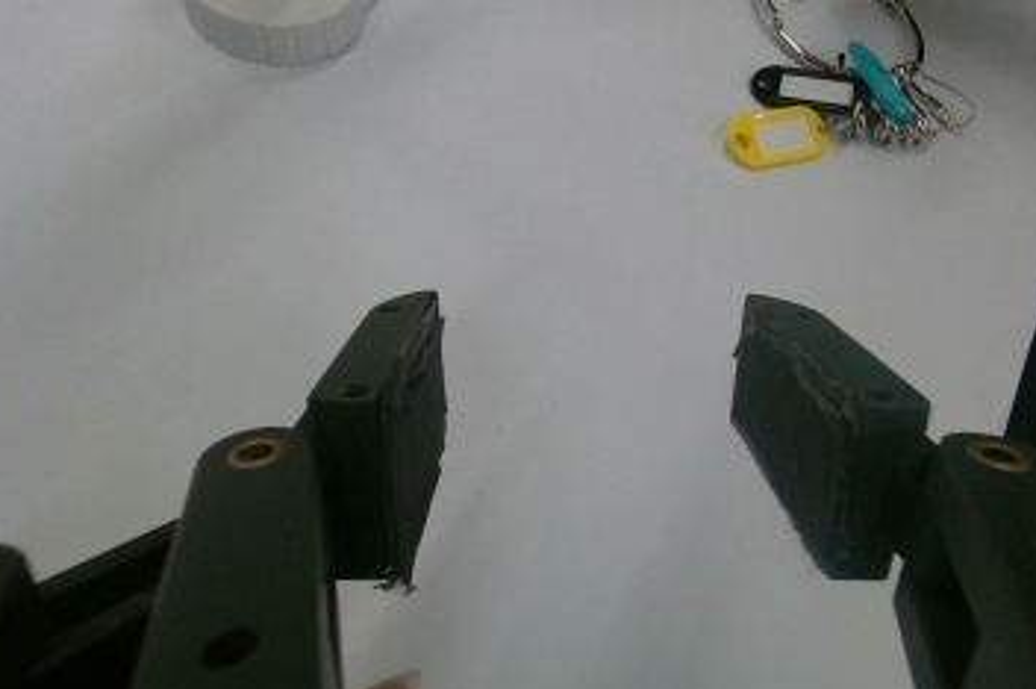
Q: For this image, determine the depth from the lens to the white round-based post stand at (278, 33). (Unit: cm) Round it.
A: approximately 21 centimeters
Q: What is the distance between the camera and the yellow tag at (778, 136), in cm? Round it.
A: approximately 25 centimeters
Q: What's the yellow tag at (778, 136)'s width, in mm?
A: approximately 21 millimeters
